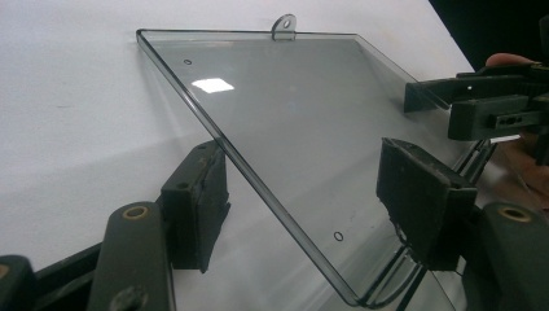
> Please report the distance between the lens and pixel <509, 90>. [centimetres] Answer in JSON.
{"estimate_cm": 21.0}
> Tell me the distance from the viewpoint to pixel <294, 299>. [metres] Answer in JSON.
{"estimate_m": 0.107}
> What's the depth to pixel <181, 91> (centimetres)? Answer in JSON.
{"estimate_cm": 11.5}
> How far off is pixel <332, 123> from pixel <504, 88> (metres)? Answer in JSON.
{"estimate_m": 0.149}
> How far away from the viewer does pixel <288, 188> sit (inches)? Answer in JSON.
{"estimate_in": 5.1}
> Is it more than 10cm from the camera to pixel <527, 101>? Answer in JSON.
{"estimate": true}
